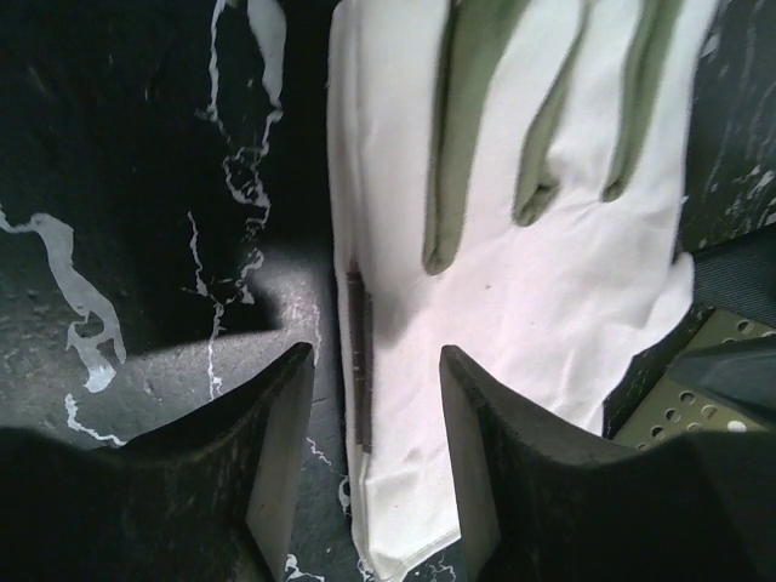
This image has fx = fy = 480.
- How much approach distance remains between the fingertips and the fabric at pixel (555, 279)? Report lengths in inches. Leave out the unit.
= 1.6
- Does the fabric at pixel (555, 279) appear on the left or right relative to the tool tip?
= right
